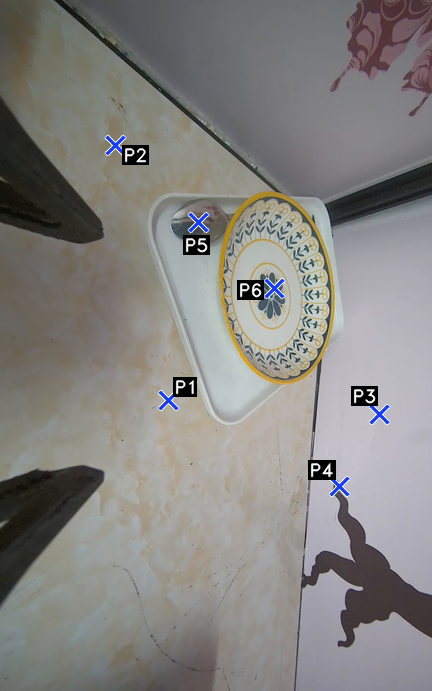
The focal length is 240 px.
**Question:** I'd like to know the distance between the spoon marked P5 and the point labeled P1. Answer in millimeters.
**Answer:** roughly 161 mm

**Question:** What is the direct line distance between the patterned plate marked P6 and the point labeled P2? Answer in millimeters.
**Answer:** Straight line: 189 mm.

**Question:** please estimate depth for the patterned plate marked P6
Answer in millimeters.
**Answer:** It's 289 mm away.

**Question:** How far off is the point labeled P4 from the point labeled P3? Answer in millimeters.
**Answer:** Roughly 136 mm in a straight line.

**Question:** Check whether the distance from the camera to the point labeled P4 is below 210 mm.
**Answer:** No.

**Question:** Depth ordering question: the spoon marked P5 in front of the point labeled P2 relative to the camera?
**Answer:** No.

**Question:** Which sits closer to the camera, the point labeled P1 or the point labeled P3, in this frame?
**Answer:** The point labeled P1, by the look of it.

